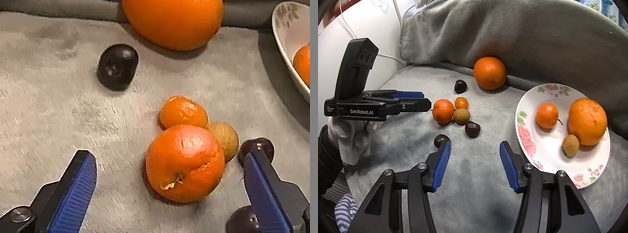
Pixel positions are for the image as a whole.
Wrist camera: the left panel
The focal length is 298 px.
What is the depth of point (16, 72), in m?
0.162
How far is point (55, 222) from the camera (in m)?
0.072
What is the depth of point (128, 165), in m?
0.157
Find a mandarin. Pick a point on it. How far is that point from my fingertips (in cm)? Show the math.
Where the fingertips would meet: at (170, 156), depth ≈ 13.1 cm
Mandarin: at (185, 162), depth ≈ 13.7 cm
Forward = object depth - fingertip depth = 13.7 - 13.1 = 0.6 cm
Right of the fingertips ≈ 0.7 cm
Down from the fingertips ≈ 0.5 cm
Straight-line distance = √(forward² + right² + down²) = √(0.6² + 0.7² + 0.5²) = 1.0 cm
